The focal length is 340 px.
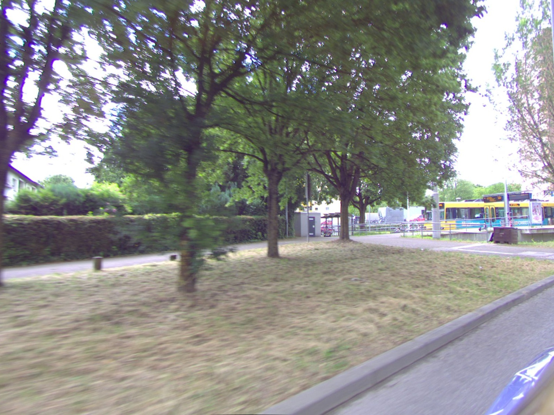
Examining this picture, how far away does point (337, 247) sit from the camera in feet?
42.6

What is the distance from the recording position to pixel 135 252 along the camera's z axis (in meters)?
13.2

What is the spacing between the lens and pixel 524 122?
18.7 m

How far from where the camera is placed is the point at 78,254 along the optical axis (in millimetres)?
11593

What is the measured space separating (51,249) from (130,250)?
9.00 ft

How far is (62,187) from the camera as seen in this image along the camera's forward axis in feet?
43.8

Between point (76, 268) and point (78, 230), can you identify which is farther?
point (78, 230)

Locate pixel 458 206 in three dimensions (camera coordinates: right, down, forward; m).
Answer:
(16.61, -0.06, 33.07)

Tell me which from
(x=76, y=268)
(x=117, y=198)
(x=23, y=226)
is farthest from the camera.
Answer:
(x=23, y=226)

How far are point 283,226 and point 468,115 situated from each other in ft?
37.8

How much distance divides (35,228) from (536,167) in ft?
79.0

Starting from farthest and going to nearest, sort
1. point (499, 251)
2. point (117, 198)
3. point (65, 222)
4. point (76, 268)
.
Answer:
point (499, 251), point (65, 222), point (76, 268), point (117, 198)

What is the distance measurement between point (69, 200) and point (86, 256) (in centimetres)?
278

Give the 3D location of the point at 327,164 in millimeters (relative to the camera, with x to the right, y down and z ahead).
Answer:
(2458, -2067, 17259)

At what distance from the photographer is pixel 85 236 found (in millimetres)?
11879

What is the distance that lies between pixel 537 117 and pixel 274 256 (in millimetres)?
16705

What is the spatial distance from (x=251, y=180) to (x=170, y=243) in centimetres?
779

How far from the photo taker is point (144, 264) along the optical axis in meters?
9.29

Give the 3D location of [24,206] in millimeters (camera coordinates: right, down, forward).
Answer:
(-9311, -20, 11987)

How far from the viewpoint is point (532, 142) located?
20.5m

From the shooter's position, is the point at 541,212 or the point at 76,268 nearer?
the point at 76,268

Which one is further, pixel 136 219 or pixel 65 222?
pixel 65 222

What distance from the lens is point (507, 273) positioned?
772 centimetres
